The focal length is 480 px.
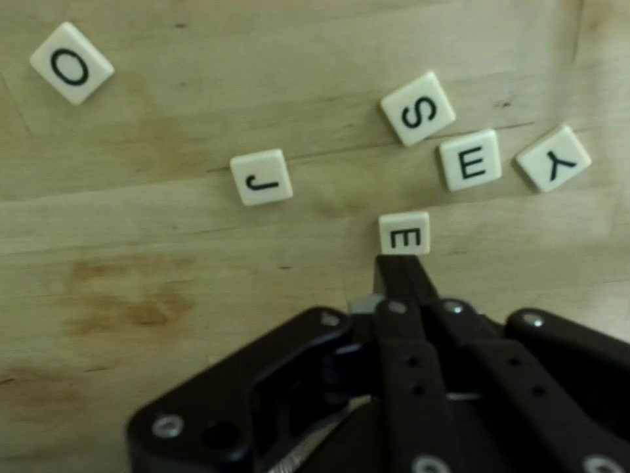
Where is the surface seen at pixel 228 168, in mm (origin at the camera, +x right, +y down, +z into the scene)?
(-31, -24, 173)

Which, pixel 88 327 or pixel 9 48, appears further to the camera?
pixel 88 327

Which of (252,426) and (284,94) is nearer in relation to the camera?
(252,426)

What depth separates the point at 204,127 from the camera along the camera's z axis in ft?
0.539

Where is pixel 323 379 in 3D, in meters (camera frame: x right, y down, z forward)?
(0.002, 0.036, 0.122)

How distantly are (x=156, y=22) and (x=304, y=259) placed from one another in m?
0.100

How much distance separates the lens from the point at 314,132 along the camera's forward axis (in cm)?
16.5

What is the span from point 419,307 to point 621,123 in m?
0.100

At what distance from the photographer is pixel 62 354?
0.228 m

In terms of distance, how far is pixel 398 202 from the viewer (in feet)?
0.594

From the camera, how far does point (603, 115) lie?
163mm

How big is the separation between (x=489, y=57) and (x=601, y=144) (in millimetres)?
53

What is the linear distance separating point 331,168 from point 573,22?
86 millimetres

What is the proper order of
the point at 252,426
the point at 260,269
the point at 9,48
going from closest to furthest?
the point at 252,426, the point at 9,48, the point at 260,269

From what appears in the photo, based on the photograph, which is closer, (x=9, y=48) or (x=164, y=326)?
(x=9, y=48)

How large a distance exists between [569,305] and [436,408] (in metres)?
0.155

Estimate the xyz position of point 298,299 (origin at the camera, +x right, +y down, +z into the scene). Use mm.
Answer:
(-7, 27, 208)

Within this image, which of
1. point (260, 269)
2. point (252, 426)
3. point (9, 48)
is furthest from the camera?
point (260, 269)

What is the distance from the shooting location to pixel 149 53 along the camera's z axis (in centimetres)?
15.1

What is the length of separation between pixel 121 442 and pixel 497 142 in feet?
0.480

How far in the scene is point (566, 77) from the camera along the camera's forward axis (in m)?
0.155

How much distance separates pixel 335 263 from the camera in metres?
0.197

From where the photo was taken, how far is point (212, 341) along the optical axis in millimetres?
223
